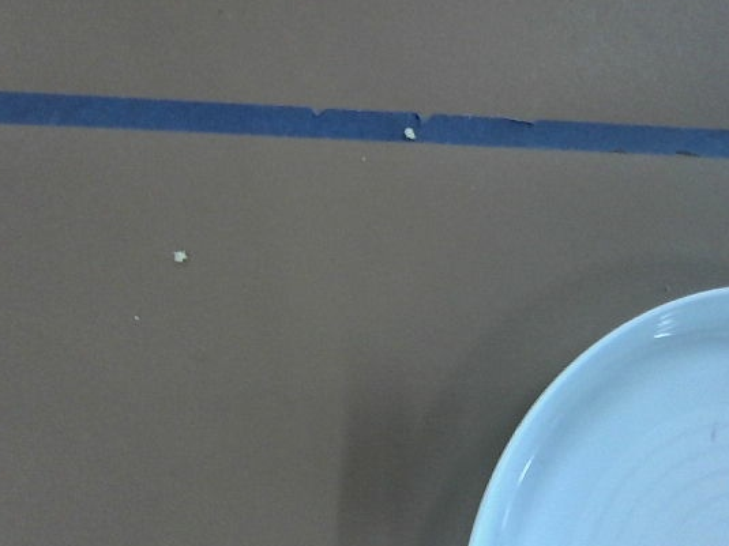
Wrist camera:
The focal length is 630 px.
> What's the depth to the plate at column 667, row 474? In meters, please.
About 0.186 meters.
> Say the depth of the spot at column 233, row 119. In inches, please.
About 7.6 inches.
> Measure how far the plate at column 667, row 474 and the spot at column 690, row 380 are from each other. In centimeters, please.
About 2.9 centimeters.
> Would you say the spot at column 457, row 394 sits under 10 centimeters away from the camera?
No.
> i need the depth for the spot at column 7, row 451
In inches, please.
About 6.9 inches.
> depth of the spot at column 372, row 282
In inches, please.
About 7.5 inches.
